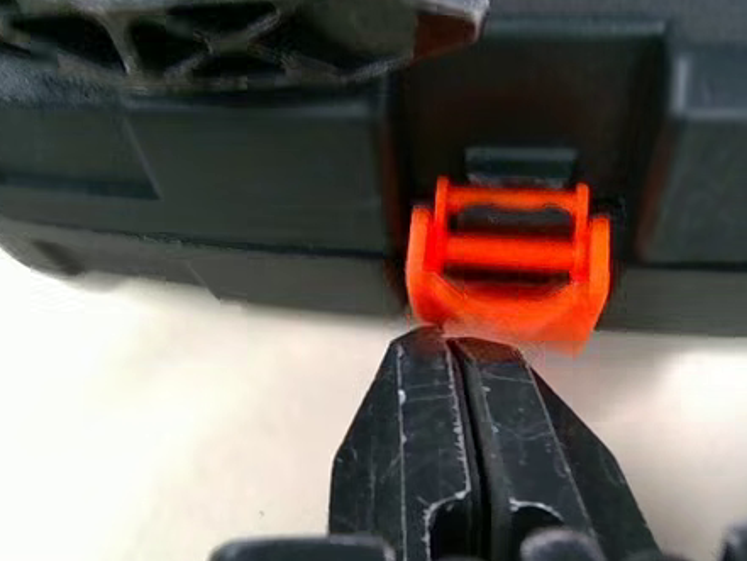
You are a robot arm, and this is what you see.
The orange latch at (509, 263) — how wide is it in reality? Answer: Approximately 2.9 cm.
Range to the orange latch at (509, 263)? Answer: Approximately 9.6 cm.
